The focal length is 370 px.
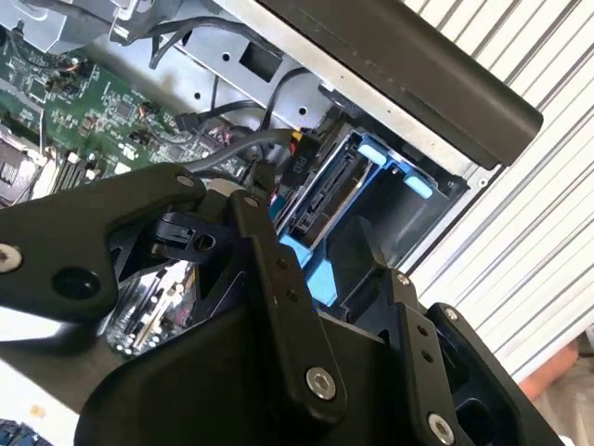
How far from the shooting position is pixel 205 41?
0.778ft

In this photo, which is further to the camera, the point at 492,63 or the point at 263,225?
the point at 492,63

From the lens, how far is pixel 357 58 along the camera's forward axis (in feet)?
0.562

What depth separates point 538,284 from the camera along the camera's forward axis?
0.389 m

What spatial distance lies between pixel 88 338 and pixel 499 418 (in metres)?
0.090

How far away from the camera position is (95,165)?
35.1cm

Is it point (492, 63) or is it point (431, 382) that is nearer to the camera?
point (431, 382)

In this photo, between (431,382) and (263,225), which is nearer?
(431,382)

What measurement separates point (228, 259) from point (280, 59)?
172mm

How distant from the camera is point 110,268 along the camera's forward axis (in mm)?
68

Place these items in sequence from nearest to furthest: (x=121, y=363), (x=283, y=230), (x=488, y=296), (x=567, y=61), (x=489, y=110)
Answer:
(x=121, y=363) → (x=489, y=110) → (x=283, y=230) → (x=567, y=61) → (x=488, y=296)

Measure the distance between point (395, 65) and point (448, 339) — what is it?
0.124m

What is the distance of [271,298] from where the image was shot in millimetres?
77

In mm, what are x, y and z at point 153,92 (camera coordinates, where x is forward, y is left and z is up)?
(338, 132, 120)

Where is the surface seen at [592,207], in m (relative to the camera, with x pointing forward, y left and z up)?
(0.356, -0.291, 0.014)

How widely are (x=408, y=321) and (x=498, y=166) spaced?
127mm

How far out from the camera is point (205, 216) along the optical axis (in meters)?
0.106

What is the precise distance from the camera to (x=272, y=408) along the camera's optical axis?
0.205ft

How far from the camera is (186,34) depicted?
23.4 centimetres

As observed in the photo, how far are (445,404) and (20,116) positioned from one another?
1.367 feet

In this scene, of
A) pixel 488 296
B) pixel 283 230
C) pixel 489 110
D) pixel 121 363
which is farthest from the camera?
pixel 488 296

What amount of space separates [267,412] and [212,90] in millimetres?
320

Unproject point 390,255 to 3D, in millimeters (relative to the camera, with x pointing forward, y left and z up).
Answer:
(238, -61, -22)
